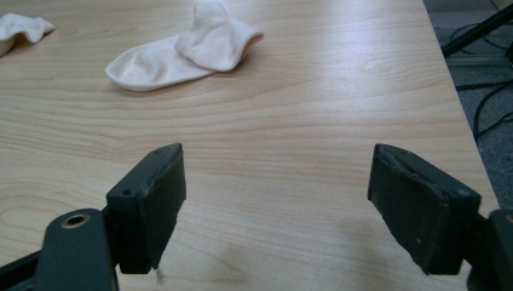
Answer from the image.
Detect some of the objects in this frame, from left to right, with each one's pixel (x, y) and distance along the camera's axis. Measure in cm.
1. white sock: [217, 41]; 22.1 cm
2. black cable: [471, 86]; 108.1 cm

